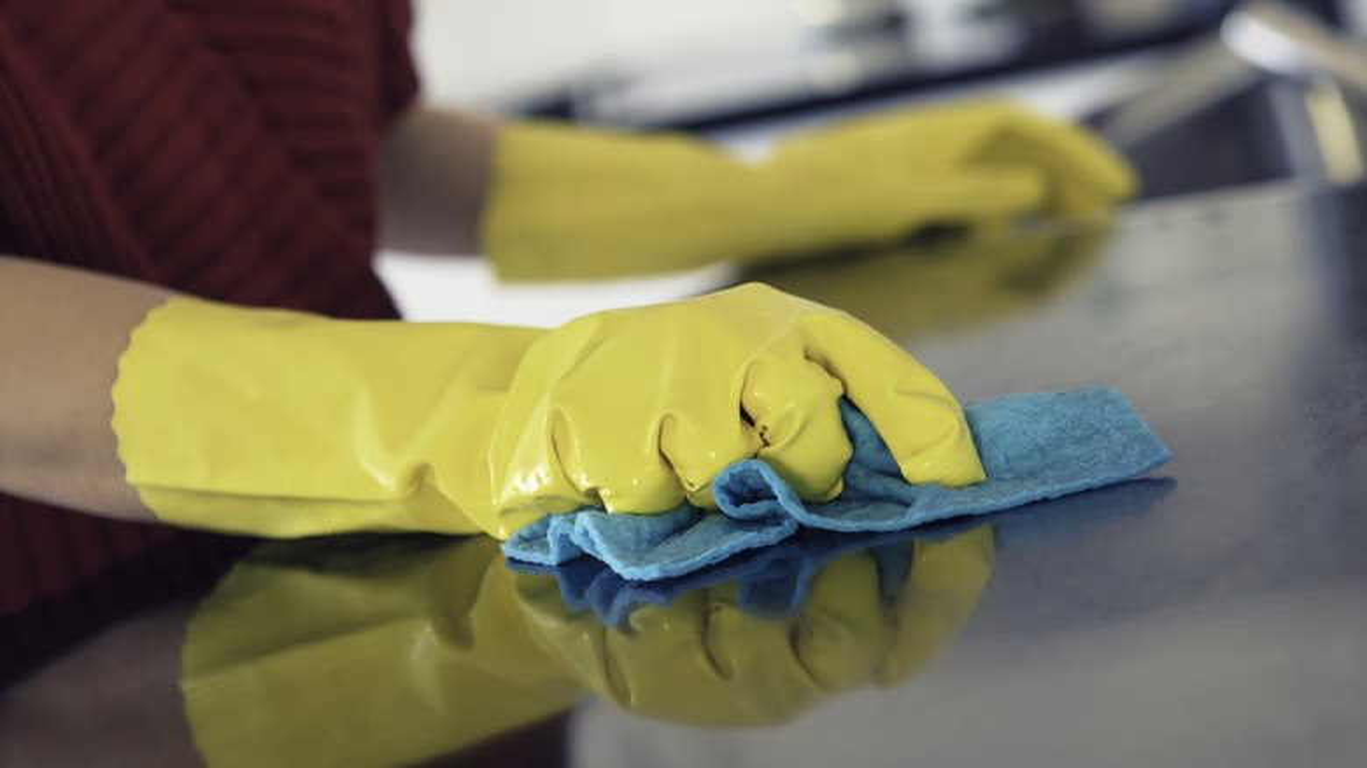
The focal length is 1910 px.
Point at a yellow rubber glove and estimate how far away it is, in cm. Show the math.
Pixel: (505, 411)
Edges: (120, 425), (954, 404)
Size in the image = sqrt((954 - 120)^2 + (425 - 404)^2) = 834 px
Real size ≈ 25.4 cm
Depth = focal length * real size / size in the image = 1910 * 25.4 / 834 = 58.2 cm
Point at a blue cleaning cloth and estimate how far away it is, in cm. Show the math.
Pixel: (871, 488)
Edges: (509, 556), (1150, 430)
Size in the image = sqrt((1150 - 509)^2 + (556 - 430)^2) = 653 px
Real size ≈ 18.4 cm
Depth = focal length * real size / size in the image = 1910 * 18.4 / 653 = 53.8 cm
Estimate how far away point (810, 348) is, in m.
0.56
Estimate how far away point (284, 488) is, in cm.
61.0
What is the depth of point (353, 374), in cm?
61.1
